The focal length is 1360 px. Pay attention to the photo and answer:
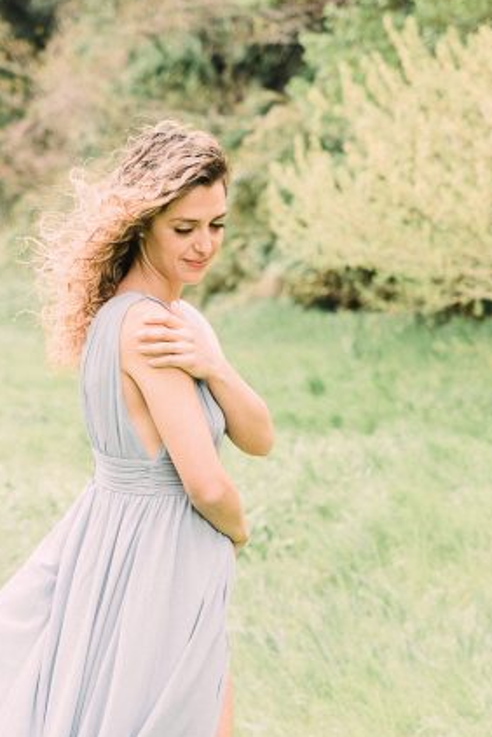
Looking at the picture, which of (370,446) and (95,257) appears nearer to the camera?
(95,257)

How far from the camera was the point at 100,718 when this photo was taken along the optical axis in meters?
2.60

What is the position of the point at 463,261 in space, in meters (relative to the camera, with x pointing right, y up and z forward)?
(1.36, 0.67, 8.70)

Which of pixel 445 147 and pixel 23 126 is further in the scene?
pixel 23 126

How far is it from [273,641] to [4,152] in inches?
656

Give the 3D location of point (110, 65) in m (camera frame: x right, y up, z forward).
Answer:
(-1.65, 3.67, 16.70)

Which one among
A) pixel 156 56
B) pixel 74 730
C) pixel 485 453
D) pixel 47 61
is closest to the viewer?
pixel 74 730

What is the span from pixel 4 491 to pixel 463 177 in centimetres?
317

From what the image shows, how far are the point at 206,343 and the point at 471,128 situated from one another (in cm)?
627

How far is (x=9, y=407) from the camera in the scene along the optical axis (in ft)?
34.4

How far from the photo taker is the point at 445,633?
5178 mm

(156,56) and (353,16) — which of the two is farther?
(156,56)

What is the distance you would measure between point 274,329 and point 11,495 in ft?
22.9

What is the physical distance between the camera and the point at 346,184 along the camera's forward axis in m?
8.76

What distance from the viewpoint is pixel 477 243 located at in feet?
27.6

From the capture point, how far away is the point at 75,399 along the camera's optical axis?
10.7m

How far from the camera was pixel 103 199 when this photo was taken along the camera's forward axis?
2.72 metres

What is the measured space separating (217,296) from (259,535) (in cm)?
920

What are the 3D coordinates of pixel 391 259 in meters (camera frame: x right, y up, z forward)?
(0.93, 0.69, 8.79)

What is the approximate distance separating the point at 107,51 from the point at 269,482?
10396 mm

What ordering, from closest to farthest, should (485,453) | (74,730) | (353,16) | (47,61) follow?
(74,730)
(485,453)
(353,16)
(47,61)

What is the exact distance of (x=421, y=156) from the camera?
7.91 m

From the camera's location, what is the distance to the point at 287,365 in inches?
468
